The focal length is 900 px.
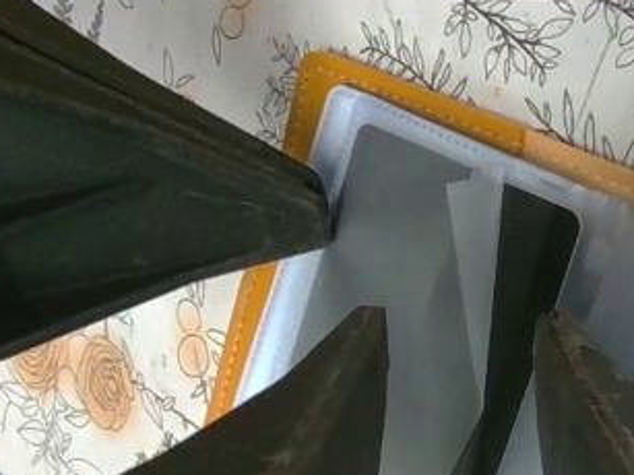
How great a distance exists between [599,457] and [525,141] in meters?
0.09

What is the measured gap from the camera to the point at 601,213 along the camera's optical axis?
0.487 feet

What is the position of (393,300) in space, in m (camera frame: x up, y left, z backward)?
(-0.013, -0.016, -0.181)

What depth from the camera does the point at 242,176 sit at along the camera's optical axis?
0.17 metres

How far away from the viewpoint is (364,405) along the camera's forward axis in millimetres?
124

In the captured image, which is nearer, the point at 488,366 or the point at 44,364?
the point at 488,366

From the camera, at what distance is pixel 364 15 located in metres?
0.19

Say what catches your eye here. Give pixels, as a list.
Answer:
- black card (519, 302)

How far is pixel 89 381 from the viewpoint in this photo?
27.1 cm

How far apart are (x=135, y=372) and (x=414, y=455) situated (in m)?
0.10

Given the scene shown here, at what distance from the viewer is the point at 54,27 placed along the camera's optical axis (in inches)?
6.62

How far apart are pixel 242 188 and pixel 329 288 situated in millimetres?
36

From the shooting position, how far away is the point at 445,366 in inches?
6.73

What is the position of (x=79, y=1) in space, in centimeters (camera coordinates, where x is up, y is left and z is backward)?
(6.7, 6.6, -26.5)

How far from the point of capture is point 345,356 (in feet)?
0.39

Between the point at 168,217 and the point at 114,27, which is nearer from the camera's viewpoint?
the point at 168,217

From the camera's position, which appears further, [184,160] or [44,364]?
[44,364]
